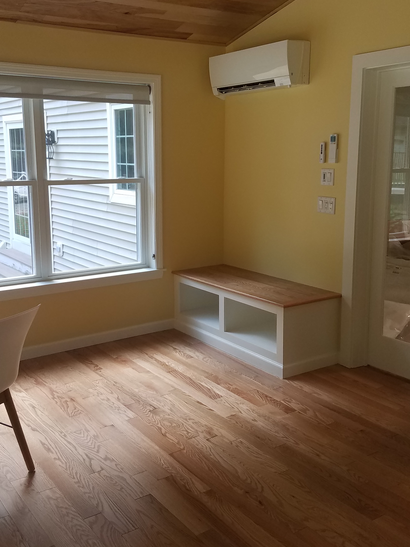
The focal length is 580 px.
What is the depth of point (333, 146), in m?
3.97
